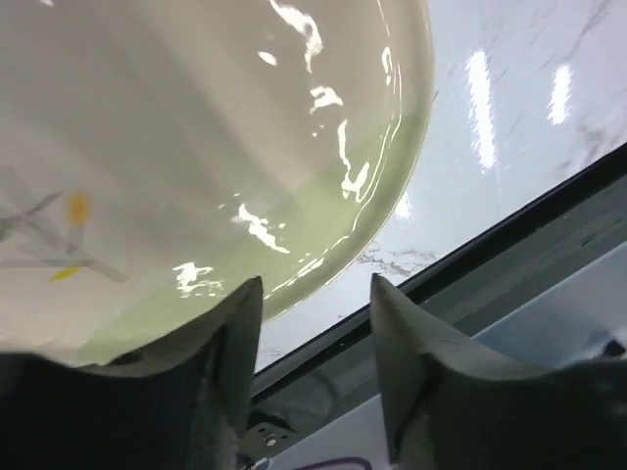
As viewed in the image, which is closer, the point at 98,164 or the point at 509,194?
the point at 98,164

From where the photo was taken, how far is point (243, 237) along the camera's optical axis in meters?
0.181

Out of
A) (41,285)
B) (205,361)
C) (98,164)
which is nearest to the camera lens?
(205,361)

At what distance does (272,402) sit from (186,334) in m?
0.250

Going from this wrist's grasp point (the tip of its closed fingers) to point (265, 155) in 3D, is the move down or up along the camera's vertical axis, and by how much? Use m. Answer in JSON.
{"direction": "up", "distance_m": 0.052}

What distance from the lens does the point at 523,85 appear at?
185 millimetres

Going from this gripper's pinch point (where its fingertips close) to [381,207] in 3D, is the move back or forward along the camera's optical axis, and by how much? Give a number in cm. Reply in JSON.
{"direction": "forward", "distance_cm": 5.6}

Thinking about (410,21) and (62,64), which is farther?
(410,21)

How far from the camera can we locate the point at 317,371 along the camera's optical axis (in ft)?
1.001

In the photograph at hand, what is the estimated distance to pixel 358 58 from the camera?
143 mm

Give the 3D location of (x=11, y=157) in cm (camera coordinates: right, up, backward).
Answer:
(-9.8, 2.5, -12.0)

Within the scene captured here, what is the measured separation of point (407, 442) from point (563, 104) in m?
0.201

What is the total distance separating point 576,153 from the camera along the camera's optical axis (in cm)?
24.2

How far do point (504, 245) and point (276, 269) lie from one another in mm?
180

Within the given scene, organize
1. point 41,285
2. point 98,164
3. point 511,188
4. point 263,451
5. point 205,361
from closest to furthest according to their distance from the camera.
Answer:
1. point 205,361
2. point 98,164
3. point 41,285
4. point 511,188
5. point 263,451

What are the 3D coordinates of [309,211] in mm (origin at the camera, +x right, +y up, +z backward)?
(-5, 12, -186)

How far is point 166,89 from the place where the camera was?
12.5cm

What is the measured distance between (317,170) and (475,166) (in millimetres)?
97

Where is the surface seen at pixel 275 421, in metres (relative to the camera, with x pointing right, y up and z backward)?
(-0.037, -0.157, -0.324)

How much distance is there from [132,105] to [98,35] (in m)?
0.021

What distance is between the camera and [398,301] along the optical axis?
0.372ft

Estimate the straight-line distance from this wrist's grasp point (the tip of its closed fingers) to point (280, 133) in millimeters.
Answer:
61

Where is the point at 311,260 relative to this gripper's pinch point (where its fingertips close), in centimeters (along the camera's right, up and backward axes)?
(-0.3, 0.5, -6.3)

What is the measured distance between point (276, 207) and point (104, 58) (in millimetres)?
87

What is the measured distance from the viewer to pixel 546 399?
40 millimetres

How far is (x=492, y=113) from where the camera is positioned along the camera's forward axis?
18.9 centimetres

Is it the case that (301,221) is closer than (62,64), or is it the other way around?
(62,64)
